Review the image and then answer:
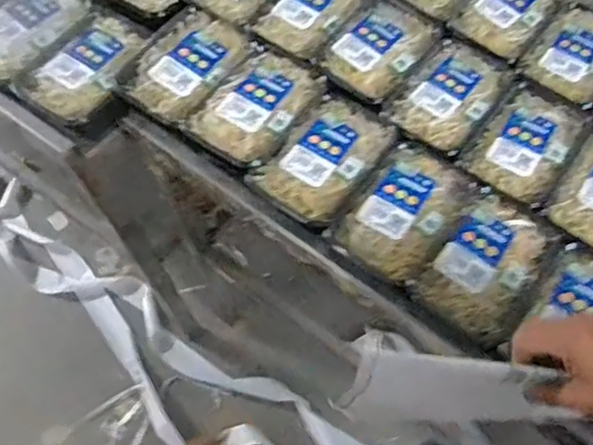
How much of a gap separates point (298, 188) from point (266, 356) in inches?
36.05

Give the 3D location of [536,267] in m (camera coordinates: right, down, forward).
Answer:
(0.287, 0.054, 0.681)

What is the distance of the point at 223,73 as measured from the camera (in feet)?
2.784

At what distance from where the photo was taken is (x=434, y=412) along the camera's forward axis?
1.253 metres

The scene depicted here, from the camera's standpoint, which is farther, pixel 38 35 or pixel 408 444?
pixel 408 444

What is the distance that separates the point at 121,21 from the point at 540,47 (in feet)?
1.994

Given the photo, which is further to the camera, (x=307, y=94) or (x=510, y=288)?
(x=307, y=94)

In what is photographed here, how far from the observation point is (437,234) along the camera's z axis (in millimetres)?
696

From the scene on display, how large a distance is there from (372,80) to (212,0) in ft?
0.905

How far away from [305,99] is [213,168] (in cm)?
15.5

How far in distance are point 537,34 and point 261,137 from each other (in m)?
0.440

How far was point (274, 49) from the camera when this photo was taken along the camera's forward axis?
2.842 ft

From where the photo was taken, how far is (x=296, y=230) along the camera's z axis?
0.742m

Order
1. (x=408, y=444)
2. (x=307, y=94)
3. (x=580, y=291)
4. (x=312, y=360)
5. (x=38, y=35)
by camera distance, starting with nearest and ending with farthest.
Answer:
(x=580, y=291) < (x=307, y=94) < (x=38, y=35) < (x=408, y=444) < (x=312, y=360)

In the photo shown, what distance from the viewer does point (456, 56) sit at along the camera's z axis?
84.8cm

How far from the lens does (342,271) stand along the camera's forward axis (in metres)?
0.728

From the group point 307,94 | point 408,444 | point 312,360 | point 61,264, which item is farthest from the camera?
point 61,264

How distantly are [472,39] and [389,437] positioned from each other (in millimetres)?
920

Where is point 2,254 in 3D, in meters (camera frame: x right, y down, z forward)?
(-0.820, 0.092, 1.749)

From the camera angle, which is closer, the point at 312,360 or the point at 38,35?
the point at 38,35

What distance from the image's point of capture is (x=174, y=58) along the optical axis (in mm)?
837

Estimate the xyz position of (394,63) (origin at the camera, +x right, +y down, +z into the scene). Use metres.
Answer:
(0.140, -0.223, 0.835)

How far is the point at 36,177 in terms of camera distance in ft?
4.621
